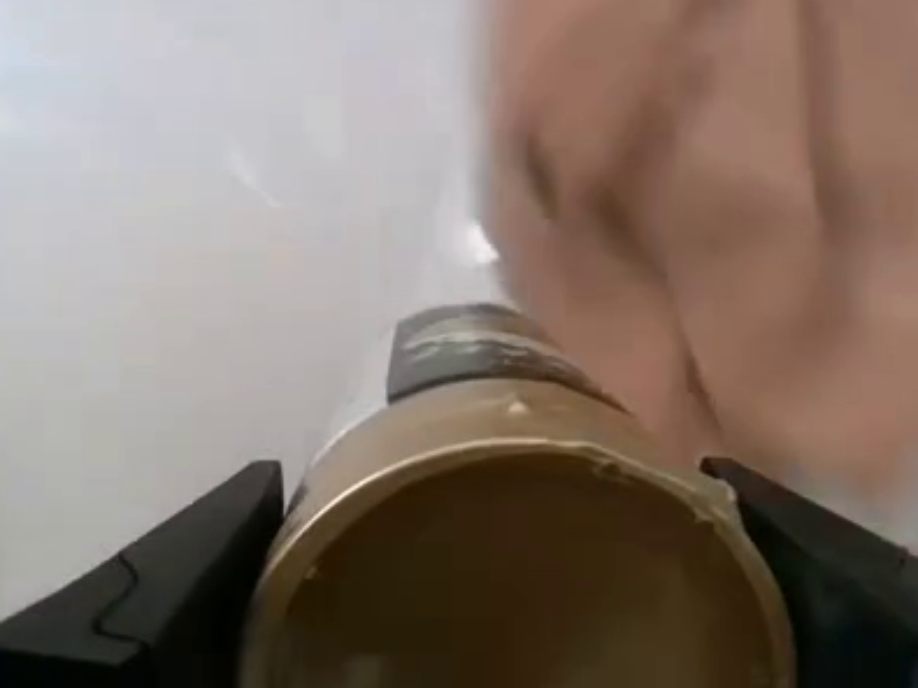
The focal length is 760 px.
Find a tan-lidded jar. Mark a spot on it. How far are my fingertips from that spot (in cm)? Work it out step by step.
Where the fingertips would meet: pixel (490, 503), depth ≈ 11.0 cm
Tan-lidded jar: pixel (517, 628), depth ≈ 8.7 cm
Ahead = object depth − fingertip depth = 8.7 − 11.0 = -2.3 cm
Right of the fingertips ≈ 0.1 cm
Down from the fingertips ≈ 1.1 cm
Straight-line distance = √(ahead² + right² + down²) = √((-2.3)² + 0.1² + 1.1²) = 2.6 cm
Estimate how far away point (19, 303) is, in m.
0.300
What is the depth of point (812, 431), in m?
0.254
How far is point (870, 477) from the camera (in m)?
0.249
